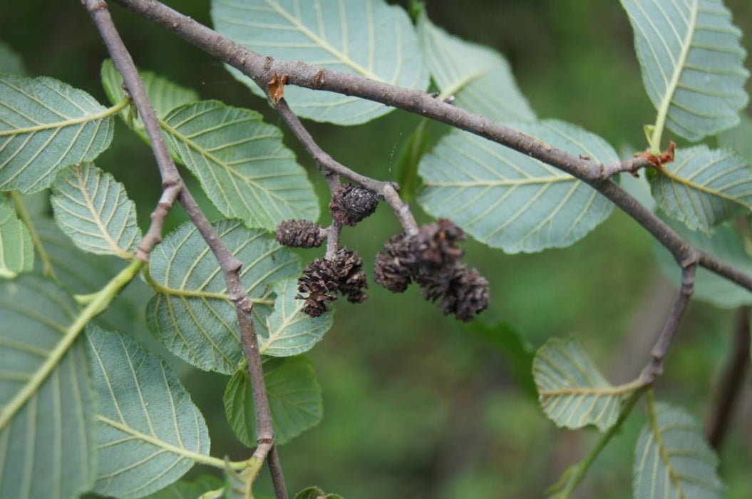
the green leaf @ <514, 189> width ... 4 cm
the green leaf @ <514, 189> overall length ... 5 cm
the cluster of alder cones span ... 5 cm
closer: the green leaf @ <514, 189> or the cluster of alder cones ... The cluster of alder cones
